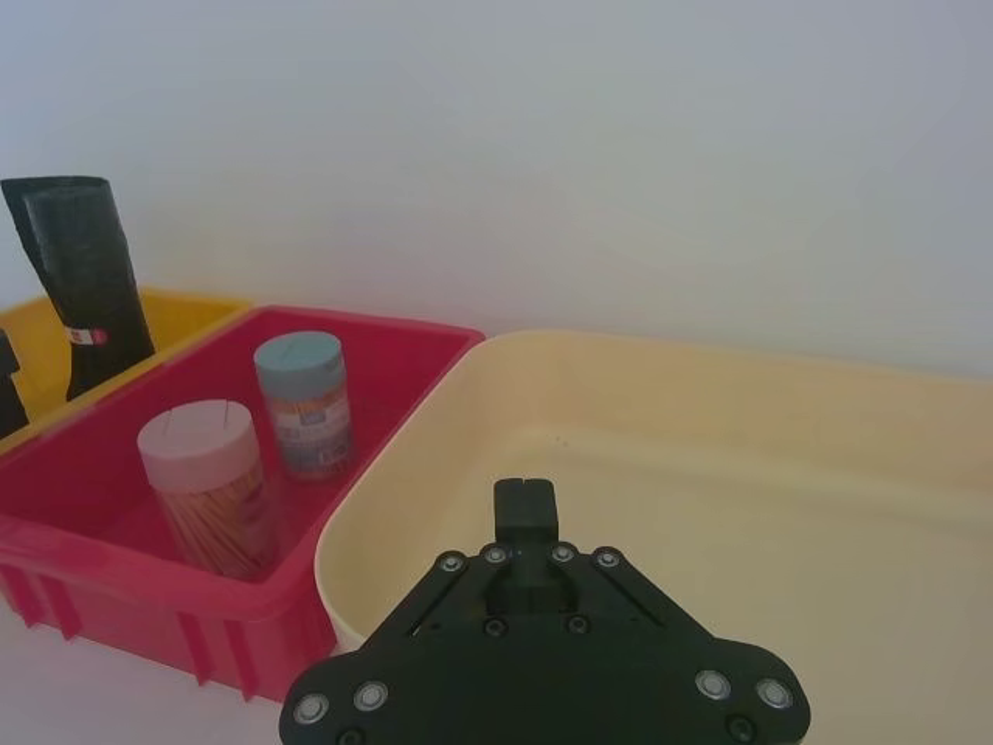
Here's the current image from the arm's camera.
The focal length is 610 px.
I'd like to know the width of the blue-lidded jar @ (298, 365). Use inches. 1.7 inches
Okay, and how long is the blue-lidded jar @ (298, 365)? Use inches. 3.5 inches
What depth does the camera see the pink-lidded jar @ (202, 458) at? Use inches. 10.3 inches
